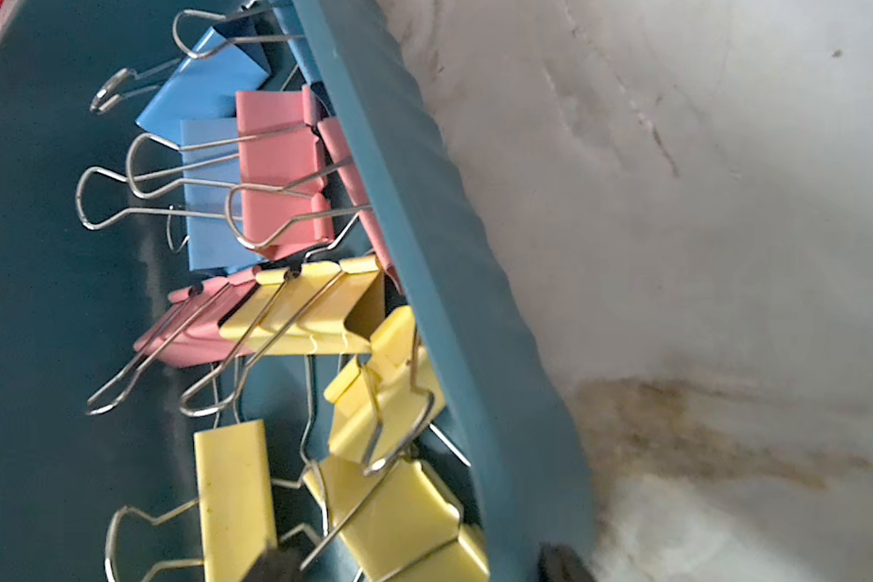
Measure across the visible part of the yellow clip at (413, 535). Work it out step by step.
Physical size ≈ 2.7 cm
Edge pixels: (362, 569), (458, 506)
Size in the image = √((458 − 362)² + (569 − 506)²) = 115 px
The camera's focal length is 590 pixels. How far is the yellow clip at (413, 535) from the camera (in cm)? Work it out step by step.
Distance from the camera = focal length × physical size / size in the image = 590 × 2.7 / 115 = 13.9 cm
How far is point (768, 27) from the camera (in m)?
0.131
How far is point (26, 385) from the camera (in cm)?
18.9
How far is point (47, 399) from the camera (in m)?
0.191
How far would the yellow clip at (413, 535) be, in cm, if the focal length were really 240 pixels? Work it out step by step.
Distance from the camera = focal length × physical size / size in the image = 240 × 2.7 / 115 = 5.6 cm
